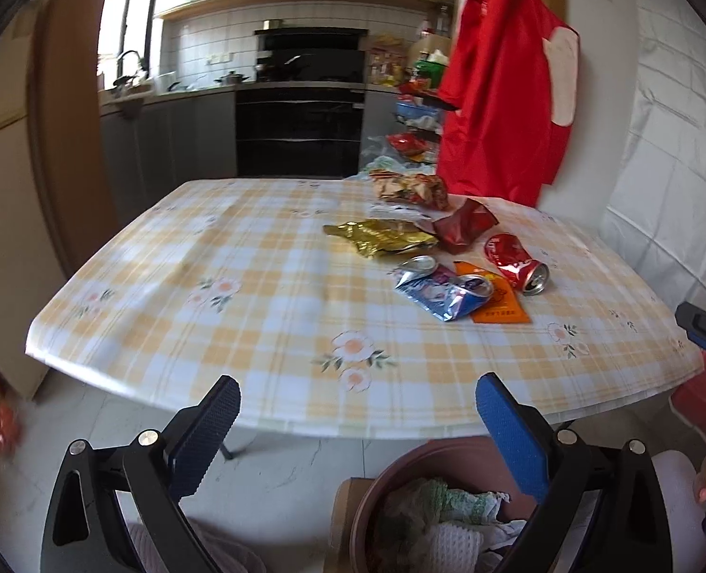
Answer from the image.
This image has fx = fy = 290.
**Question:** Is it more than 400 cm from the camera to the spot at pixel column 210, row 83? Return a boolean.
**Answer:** false

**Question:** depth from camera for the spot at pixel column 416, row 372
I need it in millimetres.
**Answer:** 256 mm

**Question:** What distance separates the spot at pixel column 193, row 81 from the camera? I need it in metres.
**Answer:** 1.863 m

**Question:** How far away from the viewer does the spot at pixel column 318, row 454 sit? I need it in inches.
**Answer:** 24.7 in

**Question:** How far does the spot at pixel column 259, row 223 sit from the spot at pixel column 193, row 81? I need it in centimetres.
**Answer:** 258.1 cm

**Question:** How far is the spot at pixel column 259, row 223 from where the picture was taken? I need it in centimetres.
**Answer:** 47.1 cm

